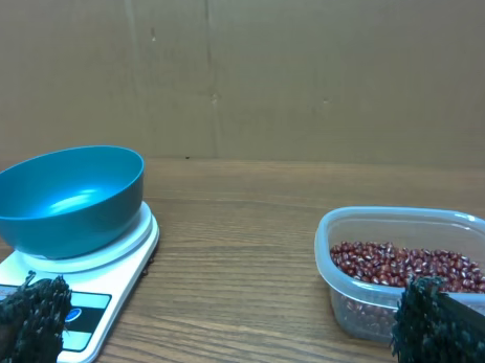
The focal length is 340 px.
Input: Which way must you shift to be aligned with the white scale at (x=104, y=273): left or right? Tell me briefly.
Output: Hmm, left.
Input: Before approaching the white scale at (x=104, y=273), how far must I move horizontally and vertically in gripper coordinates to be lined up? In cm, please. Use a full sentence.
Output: It's 13.6 cm to the left and 16.3 cm down in the gripper's frame.
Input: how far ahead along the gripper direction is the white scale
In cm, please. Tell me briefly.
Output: Something like 19.6 cm.
